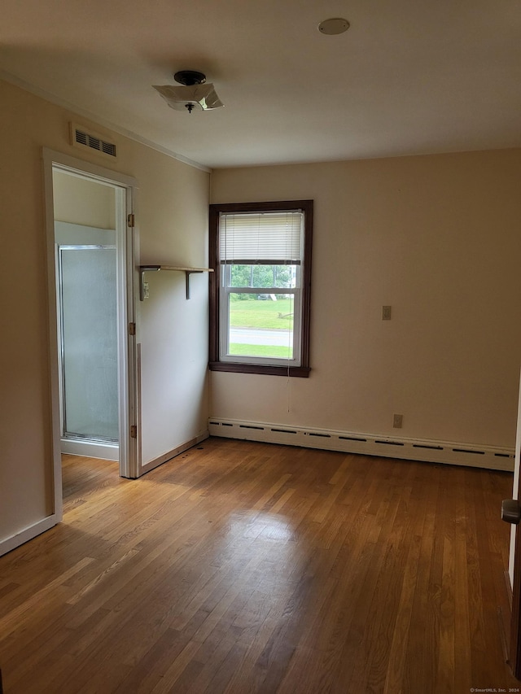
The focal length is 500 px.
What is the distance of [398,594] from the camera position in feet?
7.77

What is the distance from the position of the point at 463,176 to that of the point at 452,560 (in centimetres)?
283

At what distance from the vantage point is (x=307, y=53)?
2.27m

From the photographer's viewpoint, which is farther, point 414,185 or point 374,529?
point 414,185

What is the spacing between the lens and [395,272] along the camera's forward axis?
419 centimetres

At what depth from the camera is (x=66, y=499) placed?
11.1ft

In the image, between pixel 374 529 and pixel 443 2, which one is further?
pixel 374 529

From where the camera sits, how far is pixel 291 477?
152 inches

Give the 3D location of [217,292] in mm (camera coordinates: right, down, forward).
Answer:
(-404, -516, 4758)

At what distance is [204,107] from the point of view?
2.63m

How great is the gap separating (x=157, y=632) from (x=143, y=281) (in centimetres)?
238

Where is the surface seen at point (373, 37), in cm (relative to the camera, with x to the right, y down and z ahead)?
(47, -130, 212)

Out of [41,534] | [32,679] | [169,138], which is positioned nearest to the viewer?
[32,679]

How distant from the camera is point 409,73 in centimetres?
248

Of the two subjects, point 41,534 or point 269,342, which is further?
point 269,342

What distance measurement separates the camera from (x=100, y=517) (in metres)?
3.13

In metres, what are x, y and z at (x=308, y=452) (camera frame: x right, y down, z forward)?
(0.43, 0.95, 4.49)

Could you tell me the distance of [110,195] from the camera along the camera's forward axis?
13.1ft

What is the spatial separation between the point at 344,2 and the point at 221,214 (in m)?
2.89

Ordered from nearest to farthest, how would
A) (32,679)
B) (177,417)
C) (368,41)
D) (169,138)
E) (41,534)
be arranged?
1. (32,679)
2. (368,41)
3. (41,534)
4. (169,138)
5. (177,417)

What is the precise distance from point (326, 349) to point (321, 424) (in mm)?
686

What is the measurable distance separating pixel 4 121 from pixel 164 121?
1.04m

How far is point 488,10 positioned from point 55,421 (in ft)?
9.46
